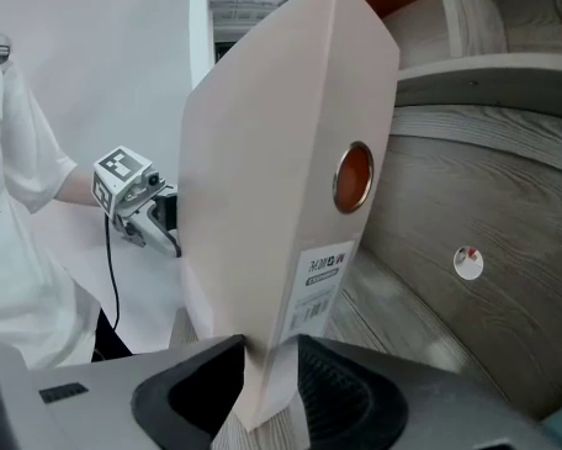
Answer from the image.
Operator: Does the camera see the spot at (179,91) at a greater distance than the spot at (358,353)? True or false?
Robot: True.
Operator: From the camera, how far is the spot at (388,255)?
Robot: I'd estimate 0.386 m.
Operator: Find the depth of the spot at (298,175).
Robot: Maybe 0.076 m.
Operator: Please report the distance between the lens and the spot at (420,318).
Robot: 0.255 m from the camera.
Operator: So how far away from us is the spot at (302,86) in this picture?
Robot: It's roughly 0.071 m from the lens.
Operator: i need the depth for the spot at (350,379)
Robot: About 0.057 m.
